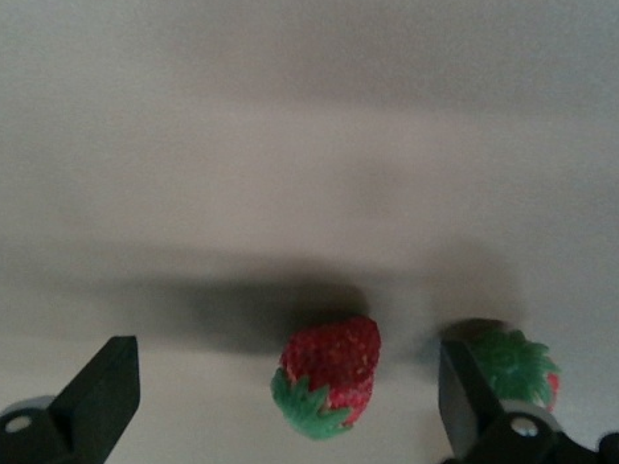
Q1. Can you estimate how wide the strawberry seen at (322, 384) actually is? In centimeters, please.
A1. 3

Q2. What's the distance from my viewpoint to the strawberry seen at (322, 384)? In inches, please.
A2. 6

